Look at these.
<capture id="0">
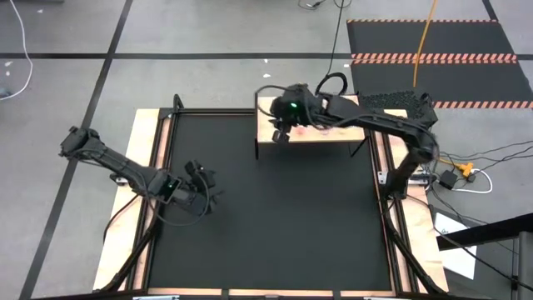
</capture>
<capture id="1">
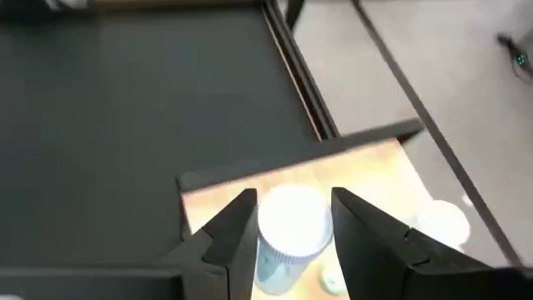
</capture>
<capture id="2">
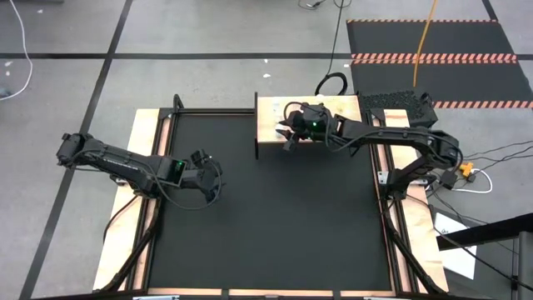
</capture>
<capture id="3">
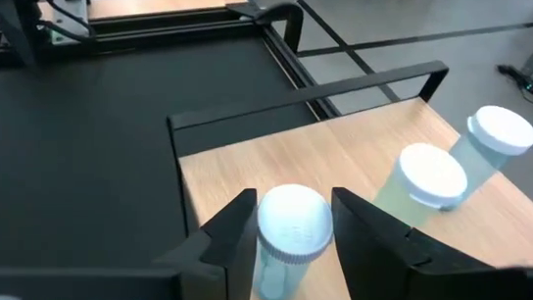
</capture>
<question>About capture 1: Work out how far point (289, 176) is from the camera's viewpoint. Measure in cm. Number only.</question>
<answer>25.2</answer>
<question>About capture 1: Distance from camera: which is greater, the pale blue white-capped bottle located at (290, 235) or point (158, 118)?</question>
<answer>point (158, 118)</answer>
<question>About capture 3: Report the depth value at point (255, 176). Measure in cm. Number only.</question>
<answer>18.9</answer>
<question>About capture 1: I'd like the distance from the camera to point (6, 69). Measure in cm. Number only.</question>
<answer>39.6</answer>
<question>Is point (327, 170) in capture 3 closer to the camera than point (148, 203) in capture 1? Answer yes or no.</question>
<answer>yes</answer>
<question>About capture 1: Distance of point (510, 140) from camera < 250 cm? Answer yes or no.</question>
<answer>yes</answer>
